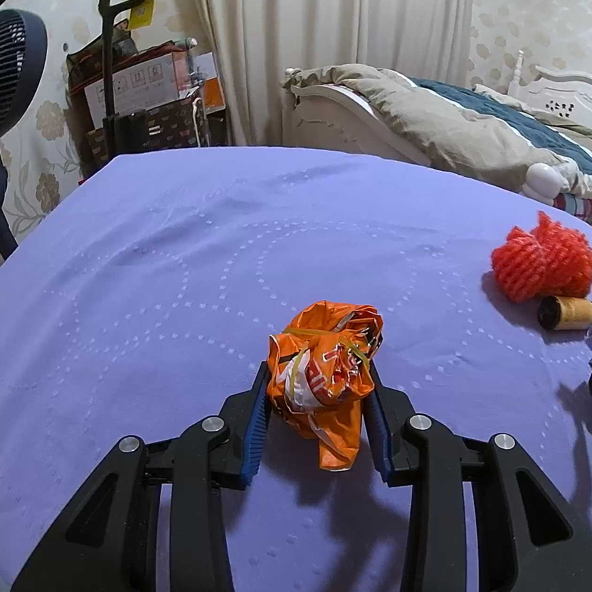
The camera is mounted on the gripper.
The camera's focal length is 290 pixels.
Prompt: How far away from the viewer does the crumpled orange snack wrapper at pixel (325, 358) sit? I need it in cm. Just the number.
Response: 8.9

Prompt: Give me the direct distance from the crumpled orange snack wrapper at pixel (325, 358) to the purple tablecloth at pixel (171, 265). I need it in cm. Just the number.
Response: 14.5

Prompt: I'd like to know the width of the crumpled orange snack wrapper at pixel (325, 358). I need it in cm. Just the number.
Response: 3.4

